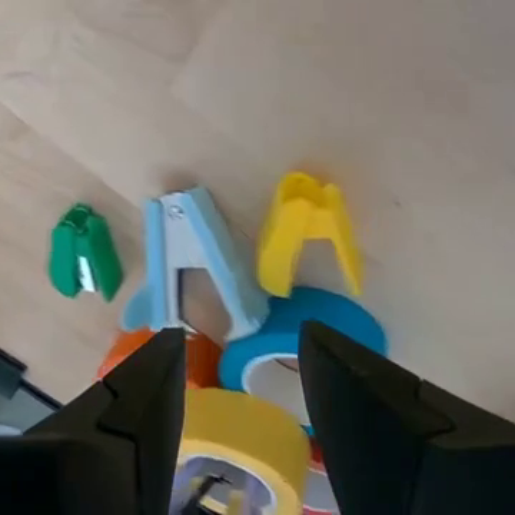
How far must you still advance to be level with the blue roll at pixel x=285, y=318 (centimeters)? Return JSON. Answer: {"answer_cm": 5.0}
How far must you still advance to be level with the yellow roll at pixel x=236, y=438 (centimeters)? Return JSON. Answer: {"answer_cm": 4.3}
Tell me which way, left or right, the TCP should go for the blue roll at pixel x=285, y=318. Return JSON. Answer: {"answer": "right"}
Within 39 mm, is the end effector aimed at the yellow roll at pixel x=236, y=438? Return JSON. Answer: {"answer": false}
